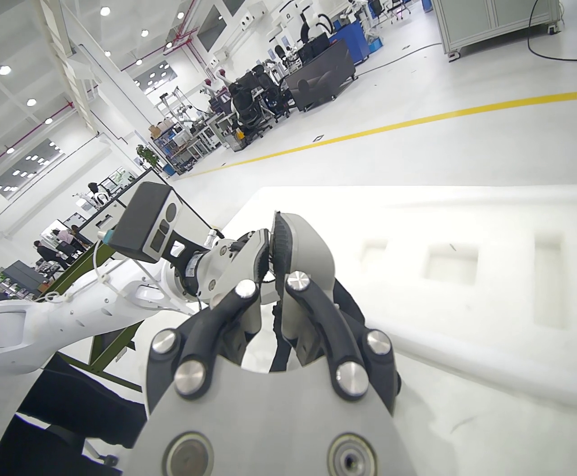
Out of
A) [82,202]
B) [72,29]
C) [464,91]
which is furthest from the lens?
[82,202]

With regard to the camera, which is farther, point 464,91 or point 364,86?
point 364,86

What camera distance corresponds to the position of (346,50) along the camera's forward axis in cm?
341.8

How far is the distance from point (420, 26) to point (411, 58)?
199.2 cm

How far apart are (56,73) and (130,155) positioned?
8.131 ft

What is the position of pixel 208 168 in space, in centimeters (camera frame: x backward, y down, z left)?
(-517.7, -150.9, 166.9)

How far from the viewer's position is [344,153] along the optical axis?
2.01 meters

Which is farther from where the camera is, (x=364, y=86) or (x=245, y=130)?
(x=245, y=130)

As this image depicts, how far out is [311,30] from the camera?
342.9cm

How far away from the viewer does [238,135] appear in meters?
4.56

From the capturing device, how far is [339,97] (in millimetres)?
3439

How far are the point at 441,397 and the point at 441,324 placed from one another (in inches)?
2.59

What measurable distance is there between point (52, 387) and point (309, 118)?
12.912ft

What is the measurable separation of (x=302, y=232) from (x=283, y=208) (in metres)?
0.47

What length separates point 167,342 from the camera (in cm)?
6.5

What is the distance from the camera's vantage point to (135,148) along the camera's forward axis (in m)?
6.37

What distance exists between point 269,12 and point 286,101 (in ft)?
9.37

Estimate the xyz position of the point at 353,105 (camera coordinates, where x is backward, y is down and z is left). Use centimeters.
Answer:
(-279.4, -169.1, -101.6)

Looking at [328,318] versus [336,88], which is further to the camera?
[336,88]

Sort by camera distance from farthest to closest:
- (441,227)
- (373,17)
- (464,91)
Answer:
1. (373,17)
2. (464,91)
3. (441,227)

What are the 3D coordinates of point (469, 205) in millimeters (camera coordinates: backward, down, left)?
(-248, -33, -235)

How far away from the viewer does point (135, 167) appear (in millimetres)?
6476

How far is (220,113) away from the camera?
16.145ft
